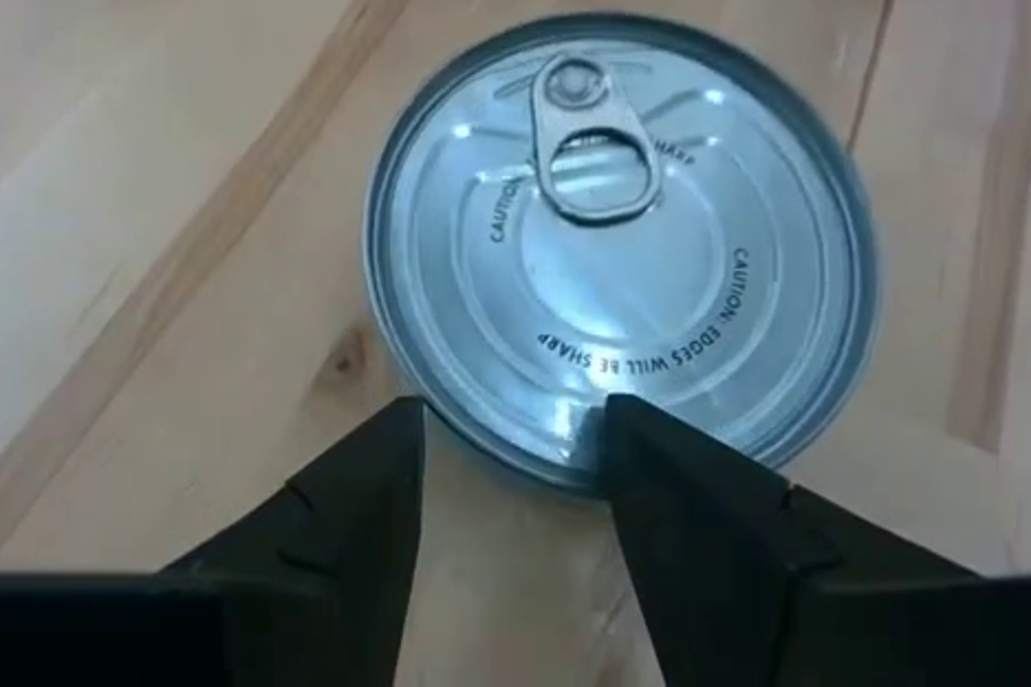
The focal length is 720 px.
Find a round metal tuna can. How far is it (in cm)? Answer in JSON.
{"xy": [617, 245], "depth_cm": 12.2}
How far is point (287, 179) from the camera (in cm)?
16.3
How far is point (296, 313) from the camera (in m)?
0.148
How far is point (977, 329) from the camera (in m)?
0.155
